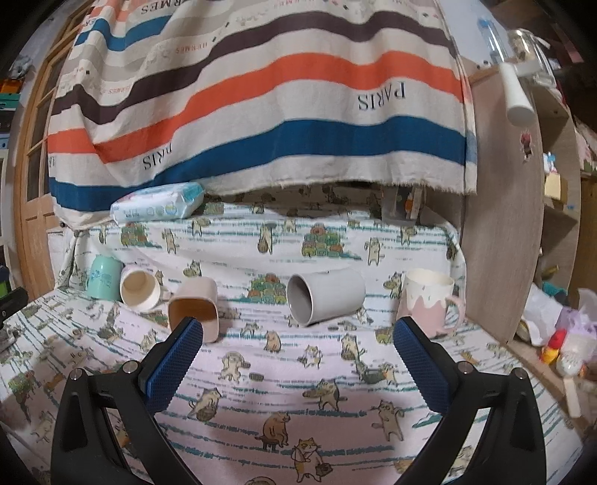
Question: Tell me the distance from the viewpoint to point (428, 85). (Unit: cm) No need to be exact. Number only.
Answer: 28

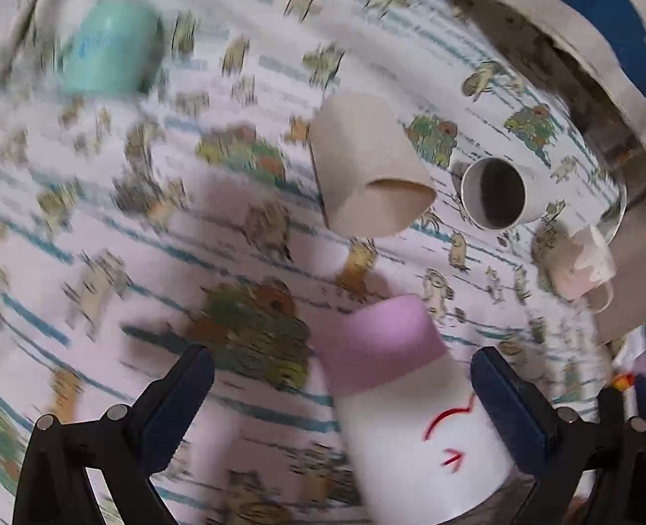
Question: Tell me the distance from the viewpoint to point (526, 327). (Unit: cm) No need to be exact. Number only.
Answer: 27

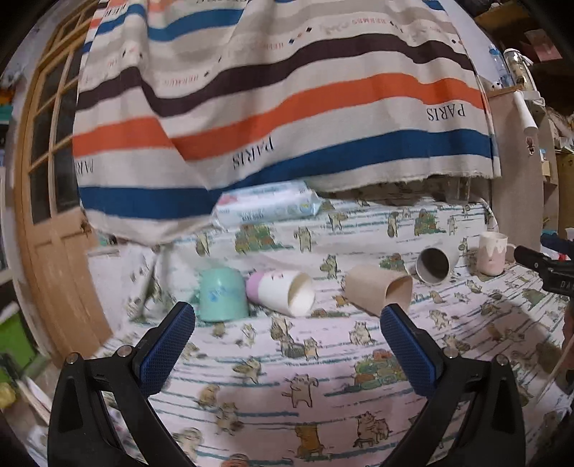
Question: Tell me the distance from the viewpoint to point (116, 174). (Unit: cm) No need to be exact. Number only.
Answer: 33

